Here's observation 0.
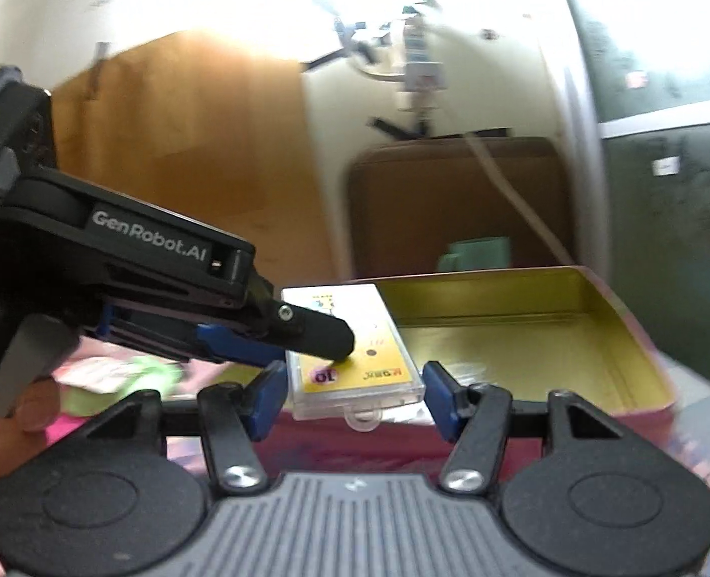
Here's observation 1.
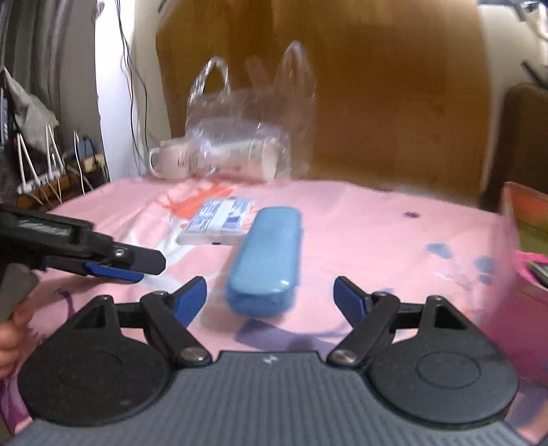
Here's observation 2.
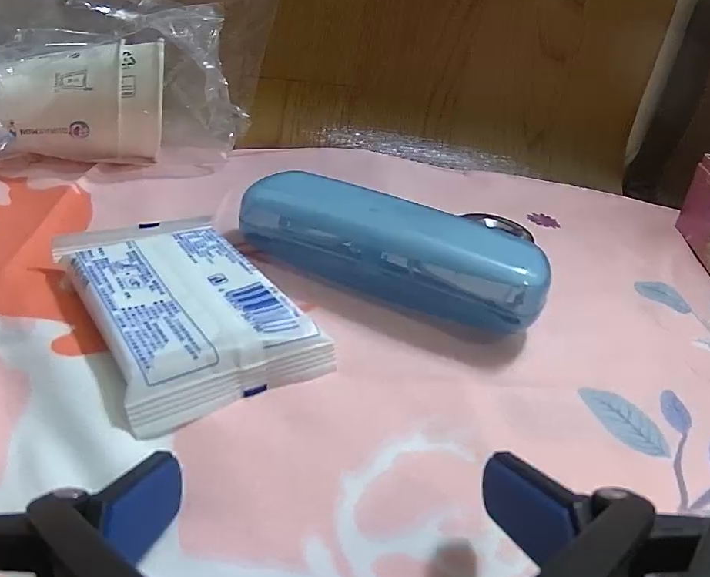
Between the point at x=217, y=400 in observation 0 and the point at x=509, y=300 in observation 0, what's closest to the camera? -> Between the point at x=217, y=400 in observation 0 and the point at x=509, y=300 in observation 0, the one more in the foreground is the point at x=217, y=400 in observation 0.
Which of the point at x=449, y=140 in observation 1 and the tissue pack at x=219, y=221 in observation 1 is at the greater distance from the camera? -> In terms of distance to the camera, between the point at x=449, y=140 in observation 1 and the tissue pack at x=219, y=221 in observation 1 the larger belongs to the point at x=449, y=140 in observation 1.
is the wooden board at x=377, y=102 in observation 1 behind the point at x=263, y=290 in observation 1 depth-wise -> yes
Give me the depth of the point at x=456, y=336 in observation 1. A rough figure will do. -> The distance from the camera to the point at x=456, y=336 in observation 1 is 5 cm.
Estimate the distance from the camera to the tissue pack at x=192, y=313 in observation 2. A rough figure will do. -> The z-distance from the camera to the tissue pack at x=192, y=313 in observation 2 is 20 cm.
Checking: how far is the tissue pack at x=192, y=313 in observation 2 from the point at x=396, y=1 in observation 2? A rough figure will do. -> In the real scene, the tissue pack at x=192, y=313 in observation 2 and the point at x=396, y=1 in observation 2 are separated by 32 cm, point to point.
